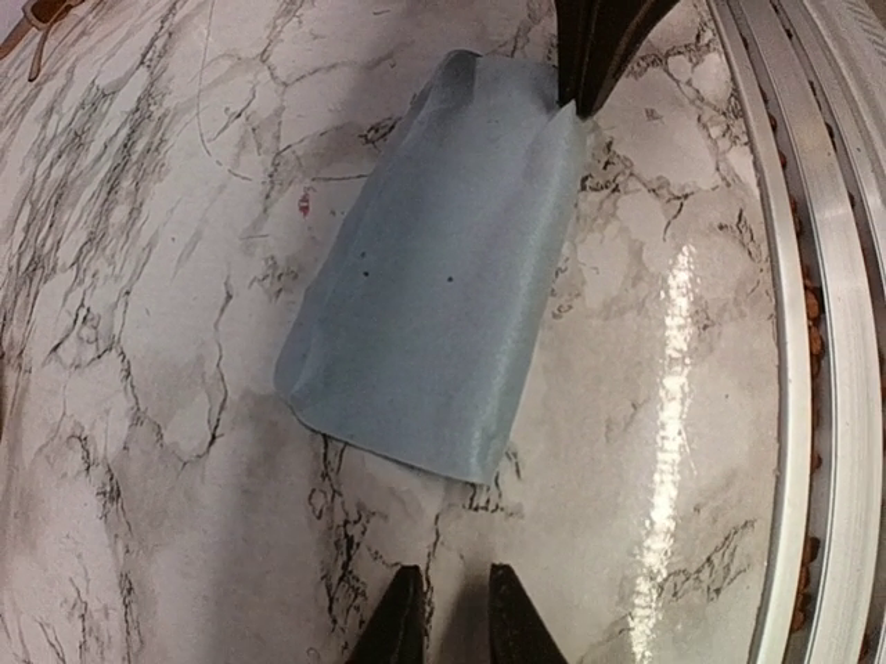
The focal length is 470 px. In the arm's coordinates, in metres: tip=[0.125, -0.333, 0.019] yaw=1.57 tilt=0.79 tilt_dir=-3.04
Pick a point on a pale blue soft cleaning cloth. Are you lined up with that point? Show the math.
Pale blue soft cleaning cloth: at (407, 353)
Going straight down, the gripper lands at: (460, 579)
Offset right in the picture ≈ -0.012 m
Offset up in the picture ≈ 0.056 m
Picture right, in the arm's axes = (cos(yaw), sin(yaw)) = (cos(1.57), sin(1.57)) = (0.001, 1.000)
Picture up, in the arm's axes = (-sin(yaw), cos(yaw)) = (-1.000, 0.001)
Move = offset right * picture right + offset up * picture up = -0.012 * (0.001, 1.000) + 0.056 * (-1.000, 0.001) = (-0.056, -0.012) m
Goal = tip + move = (0.125, -0.333) + (-0.056, -0.012) = (0.069, -0.345) m
Distance to move = sqrt((-0.056)^2 + (-0.012)^2) = 0.057 m
Lined up (within 0.02 m)? 0.057 >= 0.02, so no
